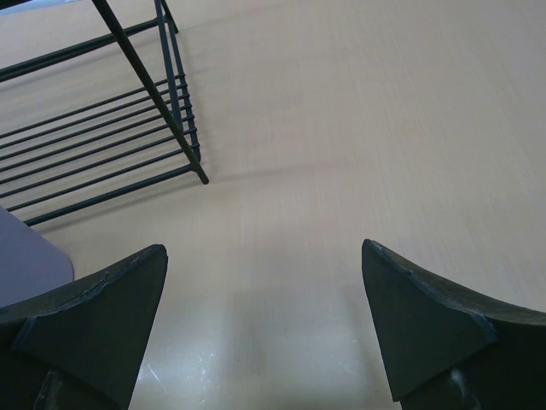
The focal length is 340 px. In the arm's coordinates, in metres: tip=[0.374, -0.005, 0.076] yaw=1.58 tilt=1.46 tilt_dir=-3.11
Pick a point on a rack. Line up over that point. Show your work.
Rack: at (48, 149)
Going straight down, the gripper lands at: (281, 293)
Offset right in the image ≈ -0.199 m
Offset up in the image ≈ 0.134 m
Image right, in the arm's axes = (cos(yaw), sin(yaw)) = (cos(1.58), sin(1.58)) = (-0.009, 1.000)
Image up, in the arm's axes = (-sin(yaw), cos(yaw)) = (-1.000, -0.009)
Move = offset right * image right + offset up * image up = -0.199 * (-0.009, 1.000) + 0.134 * (-1.000, -0.009) = (-0.132, -0.200) m
New position = tip + move = (0.374, -0.005) + (-0.132, -0.200) = (0.242, -0.205) m
Length of the move = sqrt((-0.132)^2 + (-0.200)^2) = 0.240 m
Lined up already (within 0.02 m)? 0.240 >= 0.02, so no
